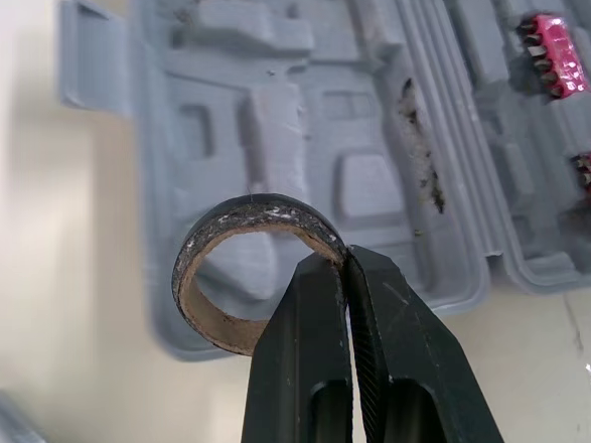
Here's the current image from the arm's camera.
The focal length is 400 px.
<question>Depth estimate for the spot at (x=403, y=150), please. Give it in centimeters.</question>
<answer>17 centimetres</answer>
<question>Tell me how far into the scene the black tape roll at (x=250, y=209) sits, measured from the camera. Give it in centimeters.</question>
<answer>8 centimetres</answer>
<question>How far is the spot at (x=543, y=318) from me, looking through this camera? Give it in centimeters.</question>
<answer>18 centimetres</answer>
